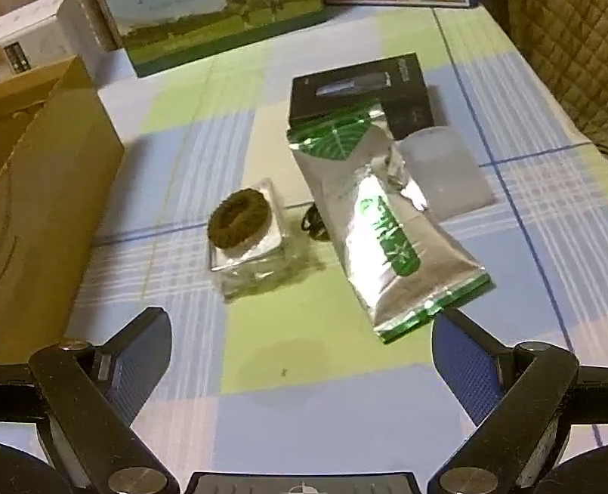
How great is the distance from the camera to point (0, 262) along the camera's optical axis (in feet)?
1.177

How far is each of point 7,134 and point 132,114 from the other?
161mm

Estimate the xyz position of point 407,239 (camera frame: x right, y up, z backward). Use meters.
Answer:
(0.068, 0.005, -0.372)

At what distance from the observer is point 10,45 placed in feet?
2.165

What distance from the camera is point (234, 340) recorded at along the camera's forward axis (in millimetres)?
390

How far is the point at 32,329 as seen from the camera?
38.7 cm

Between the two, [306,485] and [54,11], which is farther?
[54,11]

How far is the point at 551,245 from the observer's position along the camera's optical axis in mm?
373

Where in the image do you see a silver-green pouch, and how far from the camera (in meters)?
(390, 223), 0.375 meters

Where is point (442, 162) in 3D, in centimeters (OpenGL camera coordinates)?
(11.7, 7.0, -46.1)

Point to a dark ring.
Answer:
(245, 235)

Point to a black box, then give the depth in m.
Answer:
(360, 99), 0.480 m

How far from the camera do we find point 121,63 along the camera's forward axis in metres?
0.788

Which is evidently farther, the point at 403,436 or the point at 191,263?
the point at 191,263

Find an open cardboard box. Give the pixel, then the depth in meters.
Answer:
[1, 205], 0.369 meters

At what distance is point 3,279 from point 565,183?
1.401 feet

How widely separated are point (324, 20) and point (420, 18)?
132mm

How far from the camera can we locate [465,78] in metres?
0.543

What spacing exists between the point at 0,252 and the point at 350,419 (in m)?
0.263

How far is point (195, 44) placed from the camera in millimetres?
712

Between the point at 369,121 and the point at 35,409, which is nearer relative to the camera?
the point at 35,409
